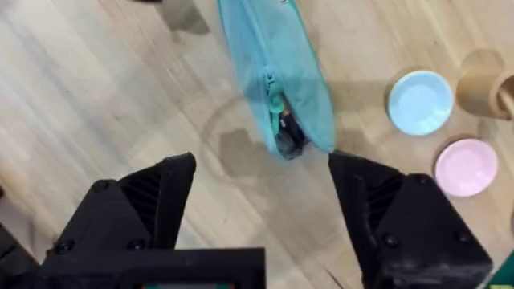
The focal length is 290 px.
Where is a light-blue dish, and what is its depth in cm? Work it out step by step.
Position in the image: (420, 102)
Opposite edges: (386, 102), (453, 102)
Apparent size = 453 - 386 = 67 px
Actual size: about 8.2 cm
Distance = focal length * actual size / apparent size = 290 * 8.2 / 67 = 35.5 cm
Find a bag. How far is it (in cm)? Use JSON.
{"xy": [276, 76], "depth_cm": 28.4}
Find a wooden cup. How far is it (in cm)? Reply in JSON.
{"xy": [482, 91], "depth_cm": 33.2}
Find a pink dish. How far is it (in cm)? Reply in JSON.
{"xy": [465, 167], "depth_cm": 38.7}
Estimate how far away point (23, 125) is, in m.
0.389
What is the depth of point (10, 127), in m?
0.390
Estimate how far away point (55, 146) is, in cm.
39.5
